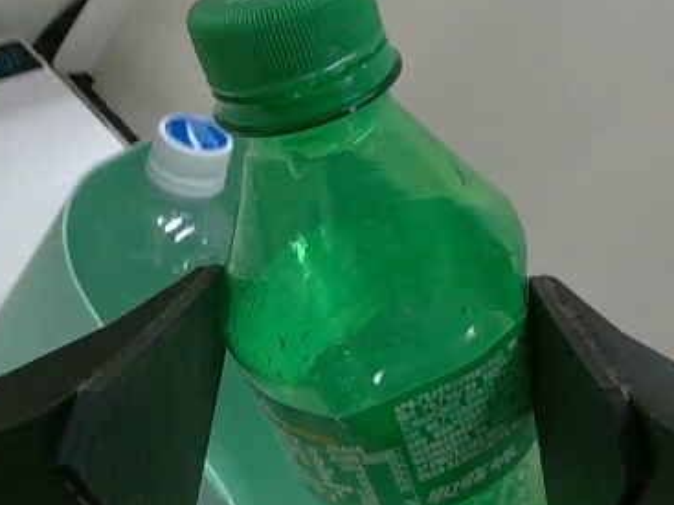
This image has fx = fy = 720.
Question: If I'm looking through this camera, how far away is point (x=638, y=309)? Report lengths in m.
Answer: 0.584 meters.

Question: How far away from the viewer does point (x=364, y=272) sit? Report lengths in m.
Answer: 0.118 meters.

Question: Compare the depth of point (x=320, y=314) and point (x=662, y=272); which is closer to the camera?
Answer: Point (x=320, y=314).

